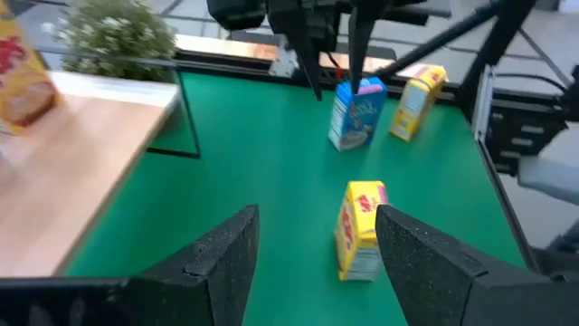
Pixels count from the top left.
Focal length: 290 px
From the end effector fingertips to the yellow cereal box seen at (355, 234) it is 22.2 cm.
From the end effector fingertips to the blue box seen at (356, 111) it is 39.8 cm.
